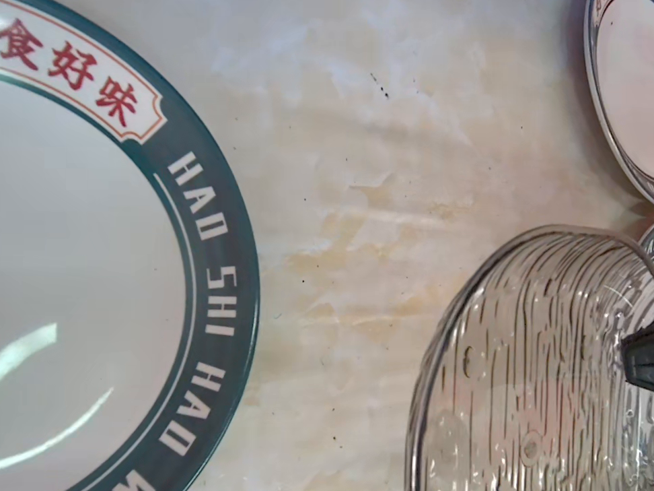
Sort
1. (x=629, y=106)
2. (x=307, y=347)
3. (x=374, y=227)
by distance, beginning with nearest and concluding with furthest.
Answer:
(x=307, y=347), (x=374, y=227), (x=629, y=106)

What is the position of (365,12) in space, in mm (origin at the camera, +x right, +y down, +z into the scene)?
(20, -109, 236)

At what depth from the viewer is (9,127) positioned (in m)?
0.159

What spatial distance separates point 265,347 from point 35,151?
4.08 inches

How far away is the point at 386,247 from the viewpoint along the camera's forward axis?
222mm

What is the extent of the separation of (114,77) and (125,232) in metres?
0.050

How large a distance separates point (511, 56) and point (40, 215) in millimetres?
261

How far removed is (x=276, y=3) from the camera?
216mm

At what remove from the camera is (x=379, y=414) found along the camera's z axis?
207mm

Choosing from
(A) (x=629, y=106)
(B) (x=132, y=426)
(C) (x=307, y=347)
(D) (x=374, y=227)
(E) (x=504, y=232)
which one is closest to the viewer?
(B) (x=132, y=426)

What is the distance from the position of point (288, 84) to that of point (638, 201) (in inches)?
10.68

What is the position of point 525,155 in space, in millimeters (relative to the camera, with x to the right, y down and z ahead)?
(123, -51, 274)

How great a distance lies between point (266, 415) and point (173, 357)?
0.046 meters

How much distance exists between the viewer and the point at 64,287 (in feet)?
0.523

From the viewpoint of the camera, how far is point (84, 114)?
16.7cm

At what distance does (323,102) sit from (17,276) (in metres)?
0.139

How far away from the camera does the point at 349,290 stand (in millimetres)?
211

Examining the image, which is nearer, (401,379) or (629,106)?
(401,379)

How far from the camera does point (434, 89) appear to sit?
249 mm

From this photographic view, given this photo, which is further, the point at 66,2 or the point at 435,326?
the point at 435,326

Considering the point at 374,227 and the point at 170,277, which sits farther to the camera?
the point at 374,227

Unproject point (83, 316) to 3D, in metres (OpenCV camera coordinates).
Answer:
(-0.083, 0.023, 0.160)

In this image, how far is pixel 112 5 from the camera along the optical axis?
186 millimetres
